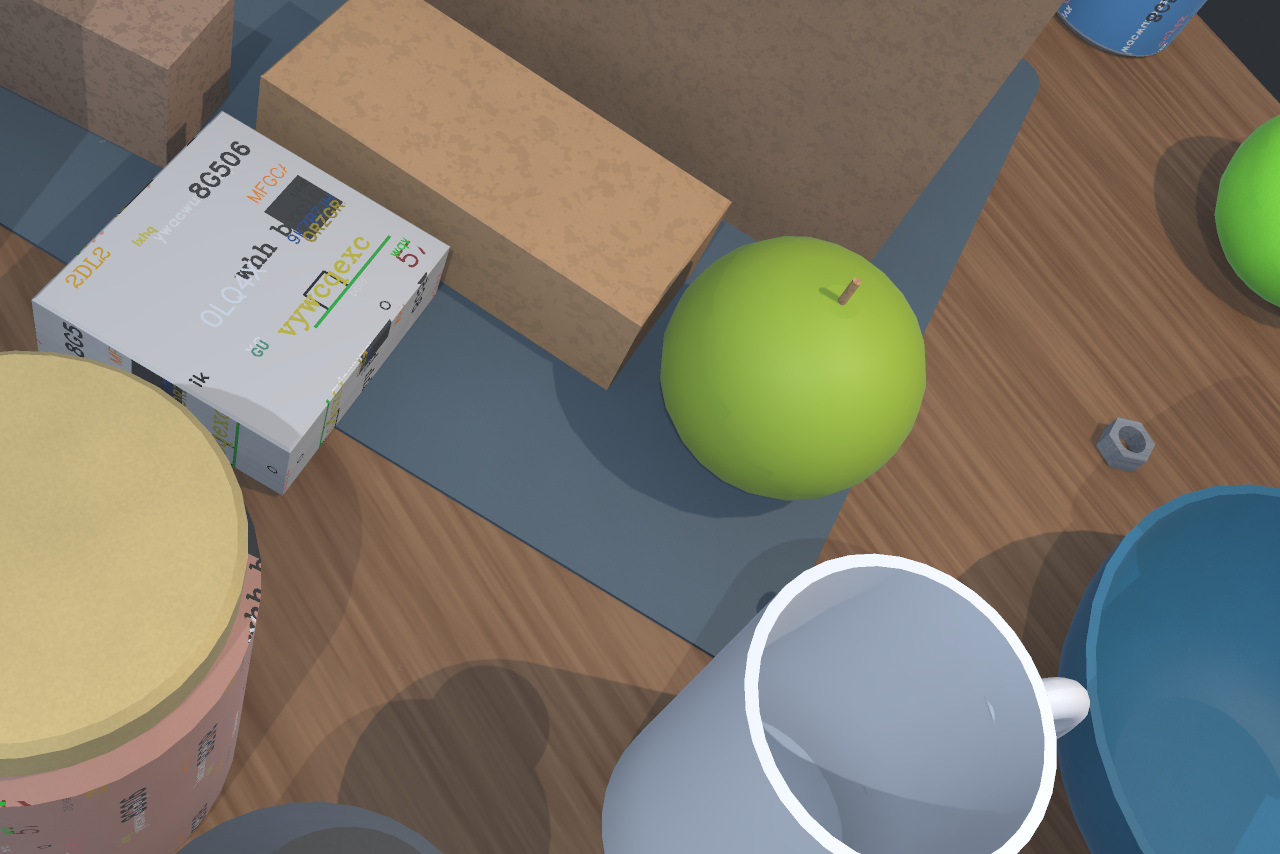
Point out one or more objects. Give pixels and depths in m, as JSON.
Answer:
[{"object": "nut", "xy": [1133, 440], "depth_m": 0.494}]

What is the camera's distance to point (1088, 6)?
588 millimetres

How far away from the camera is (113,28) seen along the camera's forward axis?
0.394 metres

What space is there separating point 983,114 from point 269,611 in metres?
0.348

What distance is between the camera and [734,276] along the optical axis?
0.396m

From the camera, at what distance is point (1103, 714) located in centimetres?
43.1

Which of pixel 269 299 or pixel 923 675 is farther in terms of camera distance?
pixel 269 299

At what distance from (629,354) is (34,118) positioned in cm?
19.7

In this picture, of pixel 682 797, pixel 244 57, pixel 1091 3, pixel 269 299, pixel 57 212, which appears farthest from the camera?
pixel 1091 3

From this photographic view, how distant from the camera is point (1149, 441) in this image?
48.9 centimetres

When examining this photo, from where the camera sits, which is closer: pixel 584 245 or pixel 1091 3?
pixel 584 245

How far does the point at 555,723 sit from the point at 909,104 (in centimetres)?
21.0

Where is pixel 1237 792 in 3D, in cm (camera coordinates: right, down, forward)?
(18.7, 11.4, 43.4)

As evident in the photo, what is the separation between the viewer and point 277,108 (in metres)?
0.419

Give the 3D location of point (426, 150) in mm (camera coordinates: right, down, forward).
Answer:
(-64, -83, 416)

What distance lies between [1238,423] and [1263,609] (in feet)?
0.315

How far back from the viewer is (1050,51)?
23.33 inches

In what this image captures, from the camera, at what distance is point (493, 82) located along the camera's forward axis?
17.18 inches
